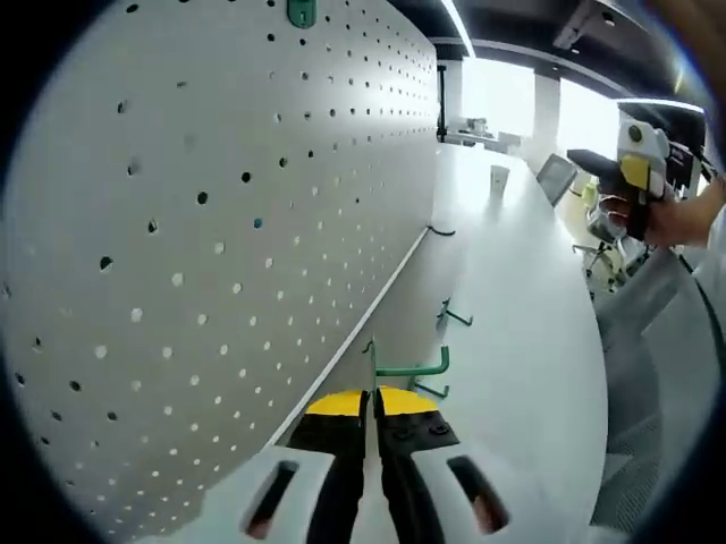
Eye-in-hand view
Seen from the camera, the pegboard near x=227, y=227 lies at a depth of 99 mm.
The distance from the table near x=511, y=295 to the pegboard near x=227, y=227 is 359 mm.
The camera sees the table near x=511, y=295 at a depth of 314 mm.
